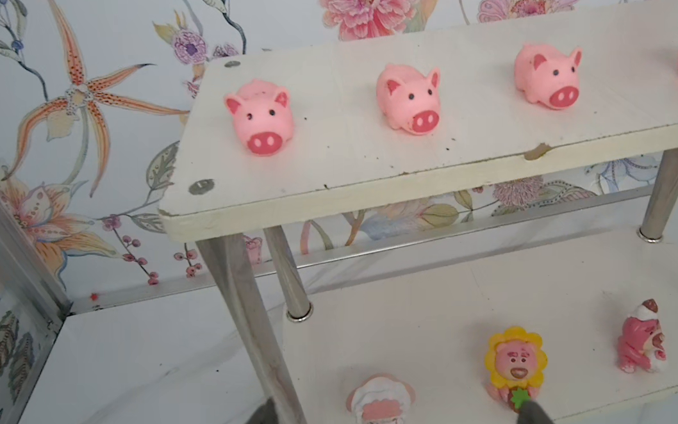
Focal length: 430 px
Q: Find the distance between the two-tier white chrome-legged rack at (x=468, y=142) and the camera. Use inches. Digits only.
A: 8.7
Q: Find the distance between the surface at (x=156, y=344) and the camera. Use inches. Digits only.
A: 23.9
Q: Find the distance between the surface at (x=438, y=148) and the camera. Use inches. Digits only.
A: 8.7
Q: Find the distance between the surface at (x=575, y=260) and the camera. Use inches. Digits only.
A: 20.0
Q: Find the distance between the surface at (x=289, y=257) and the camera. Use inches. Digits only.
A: 18.6
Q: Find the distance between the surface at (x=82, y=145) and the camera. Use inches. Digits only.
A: 22.8
